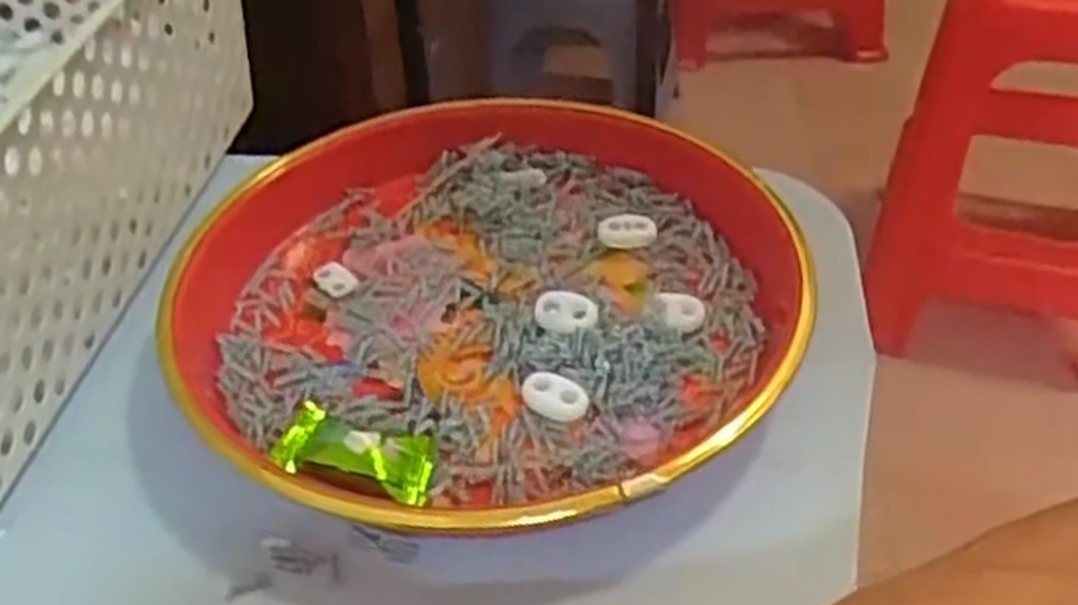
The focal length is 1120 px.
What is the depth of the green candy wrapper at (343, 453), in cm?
34.9
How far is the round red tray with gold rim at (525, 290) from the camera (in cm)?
40.0
